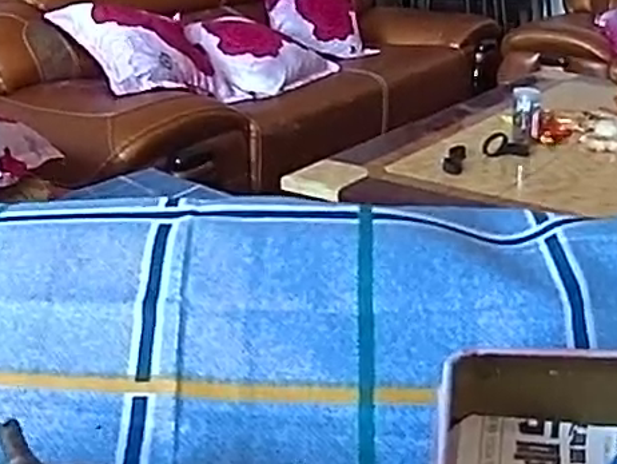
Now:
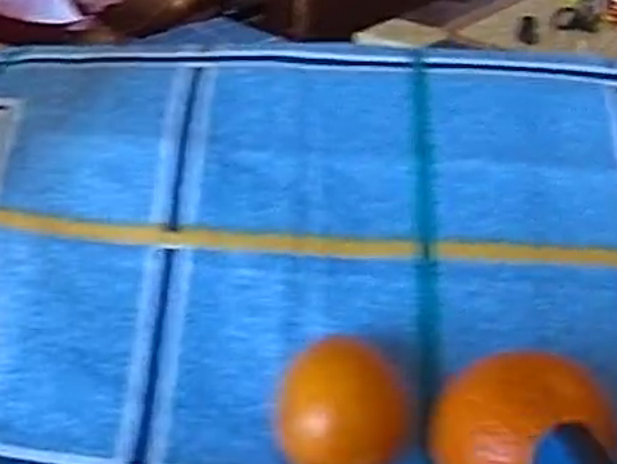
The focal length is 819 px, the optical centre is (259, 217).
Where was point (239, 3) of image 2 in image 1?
[187, 152]
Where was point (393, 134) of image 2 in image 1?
out of view
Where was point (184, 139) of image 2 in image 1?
out of view
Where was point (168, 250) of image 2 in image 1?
out of view
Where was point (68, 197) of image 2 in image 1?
out of view
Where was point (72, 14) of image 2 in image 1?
out of view
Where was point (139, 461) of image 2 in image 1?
out of view
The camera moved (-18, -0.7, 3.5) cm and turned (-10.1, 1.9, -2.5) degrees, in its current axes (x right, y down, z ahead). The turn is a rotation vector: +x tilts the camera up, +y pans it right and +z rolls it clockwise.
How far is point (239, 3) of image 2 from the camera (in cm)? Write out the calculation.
In image 1: (187, 152)
Lens distortion: small
Without the rotation = (187, 152) rotated by (10.1, -1.9, 2.5) degrees = (163, -1)
Shift in x = 163 - 239 = -76 px
Pixels from centre = 163 - 259 = -96 px
Depth = (focal length * move right - pixels from centre * move ahead) / shift = (819 * (-18) - (-96) * 3.5) / (-76) = (-14742 - (-336)) / (-76) = -14406 / (-76) = 189.6 cm
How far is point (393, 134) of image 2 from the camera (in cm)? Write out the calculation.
In image 1: out of view, so can't triangulate
Depth ~ 26.8 cm
